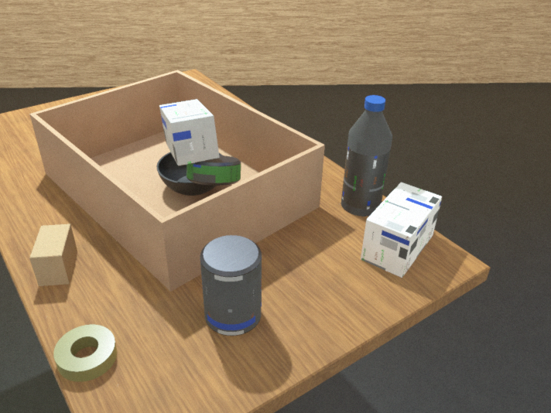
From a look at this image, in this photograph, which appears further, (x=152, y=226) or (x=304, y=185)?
(x=304, y=185)

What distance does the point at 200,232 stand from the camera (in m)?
0.733

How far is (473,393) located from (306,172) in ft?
3.338

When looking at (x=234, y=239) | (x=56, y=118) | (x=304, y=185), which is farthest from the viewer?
(x=56, y=118)

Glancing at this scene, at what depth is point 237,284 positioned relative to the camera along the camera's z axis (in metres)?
0.628

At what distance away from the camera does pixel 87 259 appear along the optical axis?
795 mm

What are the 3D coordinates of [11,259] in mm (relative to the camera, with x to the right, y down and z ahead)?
(-388, 78, 792)

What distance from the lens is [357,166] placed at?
844 mm

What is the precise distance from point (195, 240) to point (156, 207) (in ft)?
0.629

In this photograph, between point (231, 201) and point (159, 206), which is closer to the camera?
point (231, 201)

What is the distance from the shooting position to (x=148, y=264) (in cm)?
76.9

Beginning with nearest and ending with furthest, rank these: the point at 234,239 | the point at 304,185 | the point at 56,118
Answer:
the point at 234,239
the point at 304,185
the point at 56,118

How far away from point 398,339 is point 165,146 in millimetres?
994

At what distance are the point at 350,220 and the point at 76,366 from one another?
46.8 cm

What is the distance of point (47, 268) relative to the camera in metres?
0.731

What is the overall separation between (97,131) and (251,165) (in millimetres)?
295

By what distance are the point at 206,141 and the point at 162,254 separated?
0.189m

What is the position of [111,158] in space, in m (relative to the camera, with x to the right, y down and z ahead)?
(-0.312, -0.092, 1.021)

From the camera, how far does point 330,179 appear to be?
982 millimetres

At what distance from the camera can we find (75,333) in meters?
0.658

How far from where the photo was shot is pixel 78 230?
0.848 metres

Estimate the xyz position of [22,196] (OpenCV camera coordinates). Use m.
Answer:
(-0.433, -0.018, 0.921)
